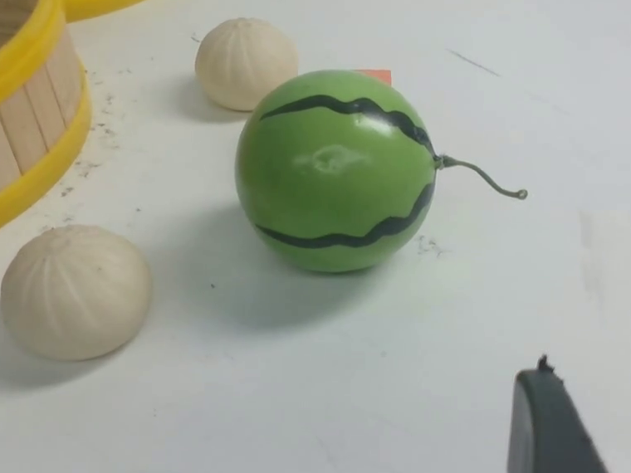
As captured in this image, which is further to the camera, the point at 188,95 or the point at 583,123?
the point at 188,95

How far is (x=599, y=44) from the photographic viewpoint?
42.9 cm

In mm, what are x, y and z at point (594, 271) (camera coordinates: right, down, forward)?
(111, 14, 299)

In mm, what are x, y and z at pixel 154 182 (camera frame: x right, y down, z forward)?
(-75, -25, 353)

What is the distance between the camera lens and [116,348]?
0.280 m

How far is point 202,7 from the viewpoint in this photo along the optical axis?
0.484 m

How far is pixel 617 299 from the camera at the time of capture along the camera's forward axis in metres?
0.288

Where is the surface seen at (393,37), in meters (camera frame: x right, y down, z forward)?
(0.046, -0.117, 0.445)

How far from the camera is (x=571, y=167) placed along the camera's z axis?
0.349 m

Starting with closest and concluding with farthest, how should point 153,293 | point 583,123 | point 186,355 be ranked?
point 186,355 → point 153,293 → point 583,123

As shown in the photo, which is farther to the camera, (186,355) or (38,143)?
(38,143)

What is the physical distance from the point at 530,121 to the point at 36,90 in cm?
23.3

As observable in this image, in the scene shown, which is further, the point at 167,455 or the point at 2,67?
the point at 2,67

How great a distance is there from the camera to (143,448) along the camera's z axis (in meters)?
0.248

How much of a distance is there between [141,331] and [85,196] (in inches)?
3.59

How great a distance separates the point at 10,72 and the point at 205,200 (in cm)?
9.6

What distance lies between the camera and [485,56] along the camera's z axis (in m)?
0.424

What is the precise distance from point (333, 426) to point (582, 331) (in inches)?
3.94

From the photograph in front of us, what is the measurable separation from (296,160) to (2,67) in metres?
0.139

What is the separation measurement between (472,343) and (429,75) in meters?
0.188

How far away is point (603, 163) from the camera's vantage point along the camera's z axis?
34.9cm

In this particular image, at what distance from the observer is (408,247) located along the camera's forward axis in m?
0.313

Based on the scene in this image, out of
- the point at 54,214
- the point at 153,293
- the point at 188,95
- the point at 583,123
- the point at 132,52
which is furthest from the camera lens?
the point at 132,52
